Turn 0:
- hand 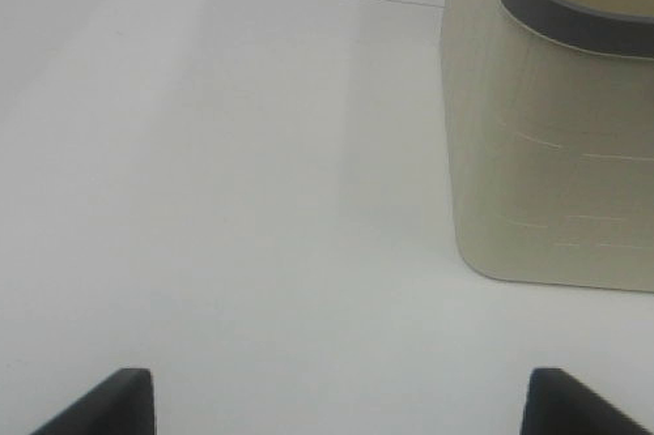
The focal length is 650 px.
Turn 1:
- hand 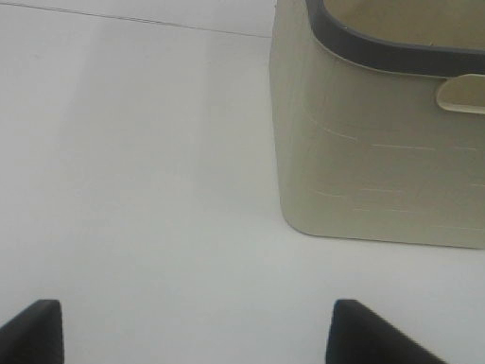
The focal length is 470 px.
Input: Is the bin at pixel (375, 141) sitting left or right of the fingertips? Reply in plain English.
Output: Confirmed: right.
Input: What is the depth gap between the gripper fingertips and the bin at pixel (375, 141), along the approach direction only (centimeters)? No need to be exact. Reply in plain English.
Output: 24 centimetres along the approach axis.
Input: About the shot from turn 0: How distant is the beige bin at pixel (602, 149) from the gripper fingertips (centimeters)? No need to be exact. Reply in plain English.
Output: My estimate: 28 centimetres.
